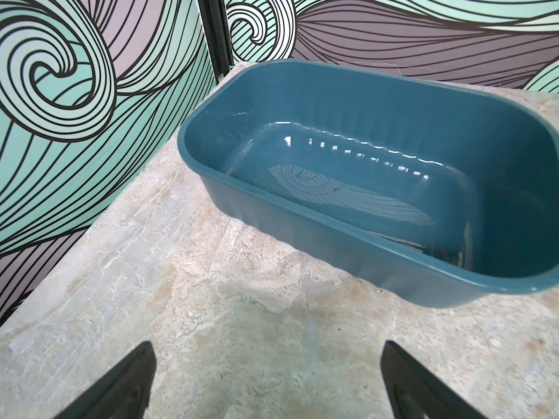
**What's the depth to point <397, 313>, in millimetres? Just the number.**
159

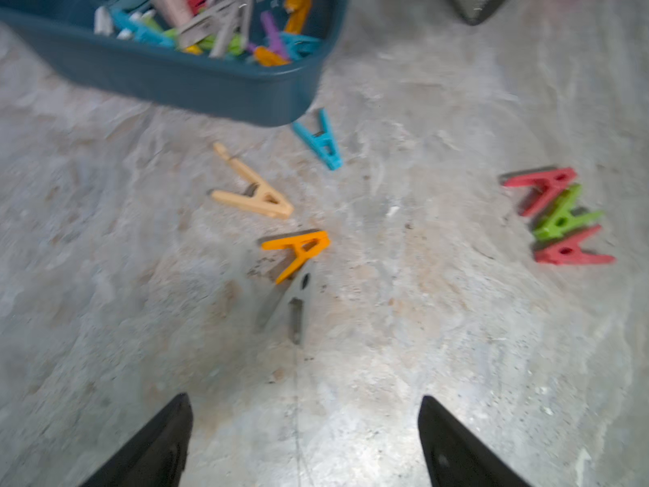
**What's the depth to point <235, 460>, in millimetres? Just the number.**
164

